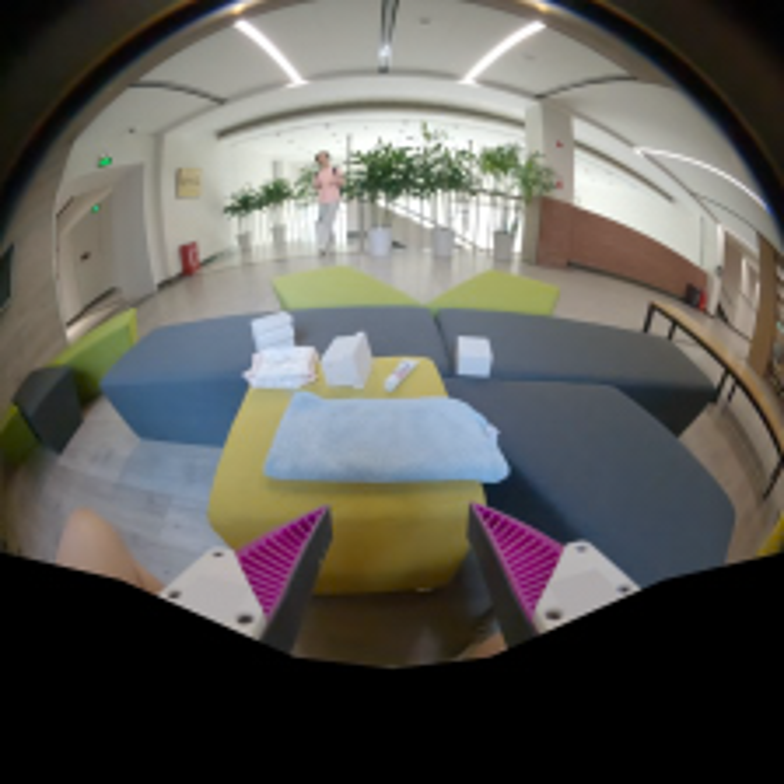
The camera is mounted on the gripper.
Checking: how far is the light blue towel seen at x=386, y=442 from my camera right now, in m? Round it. 0.46 m
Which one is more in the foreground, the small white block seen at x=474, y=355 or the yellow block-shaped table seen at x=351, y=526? The yellow block-shaped table
